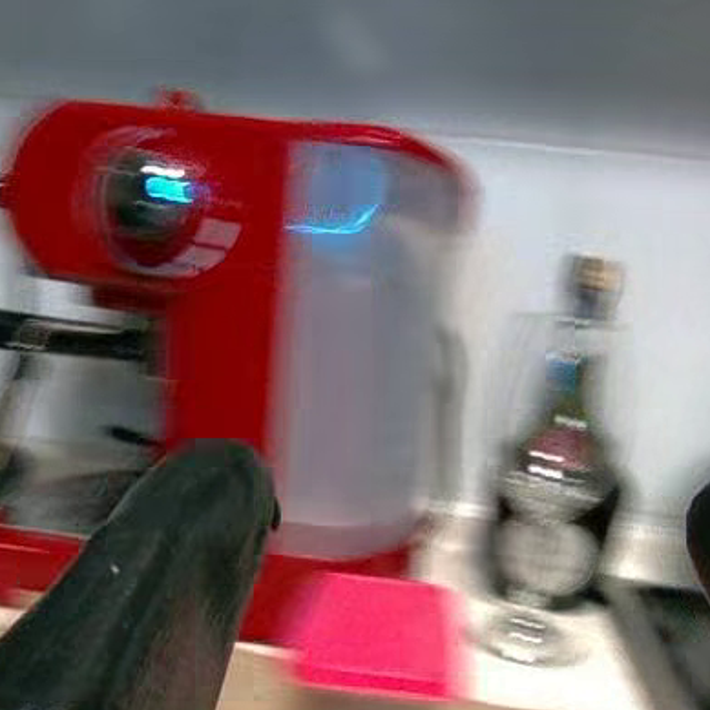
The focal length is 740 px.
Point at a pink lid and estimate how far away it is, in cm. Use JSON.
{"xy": [365, 634], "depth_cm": 26.3}
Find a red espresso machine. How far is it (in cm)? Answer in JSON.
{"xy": [272, 256], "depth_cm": 36.0}
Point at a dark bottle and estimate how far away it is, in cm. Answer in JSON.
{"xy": [561, 484], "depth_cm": 43.1}
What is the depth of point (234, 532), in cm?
8.4
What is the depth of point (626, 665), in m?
0.420
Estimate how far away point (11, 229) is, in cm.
37.2
